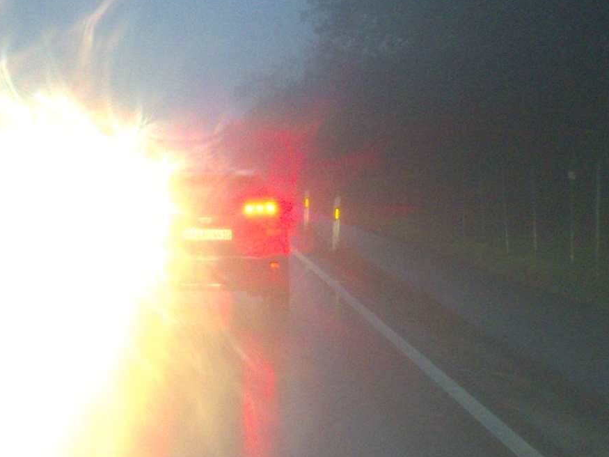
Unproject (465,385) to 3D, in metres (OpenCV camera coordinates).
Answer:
(1.18, 1.14, 17.49)

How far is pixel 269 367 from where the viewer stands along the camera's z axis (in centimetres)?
2394

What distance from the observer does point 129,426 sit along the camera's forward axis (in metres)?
23.9

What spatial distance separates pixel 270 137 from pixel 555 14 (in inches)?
571

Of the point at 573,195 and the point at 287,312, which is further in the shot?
the point at 573,195

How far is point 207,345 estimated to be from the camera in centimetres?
2411

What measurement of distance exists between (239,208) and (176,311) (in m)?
1.20

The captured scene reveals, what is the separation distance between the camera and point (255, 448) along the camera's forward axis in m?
24.0

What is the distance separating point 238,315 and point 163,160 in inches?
67.8

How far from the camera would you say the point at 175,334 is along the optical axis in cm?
2388

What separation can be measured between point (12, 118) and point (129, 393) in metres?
15.3

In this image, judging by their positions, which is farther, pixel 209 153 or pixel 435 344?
pixel 209 153

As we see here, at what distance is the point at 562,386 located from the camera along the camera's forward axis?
16.6m

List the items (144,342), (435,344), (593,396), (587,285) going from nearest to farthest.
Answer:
(593,396), (435,344), (144,342), (587,285)

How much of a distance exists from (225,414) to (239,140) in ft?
8.96

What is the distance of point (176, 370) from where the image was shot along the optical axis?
23961 mm

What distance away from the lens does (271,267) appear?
23900 mm

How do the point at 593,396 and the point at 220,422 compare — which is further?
the point at 220,422

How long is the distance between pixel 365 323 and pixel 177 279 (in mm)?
1942

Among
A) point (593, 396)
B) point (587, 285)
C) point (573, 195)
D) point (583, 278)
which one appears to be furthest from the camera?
point (573, 195)

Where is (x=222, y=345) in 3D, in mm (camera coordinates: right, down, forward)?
(-830, 1171, 24172)

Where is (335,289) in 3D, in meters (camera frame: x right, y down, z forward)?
(0.31, 0.60, 24.00)

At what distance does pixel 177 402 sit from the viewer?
23813 millimetres
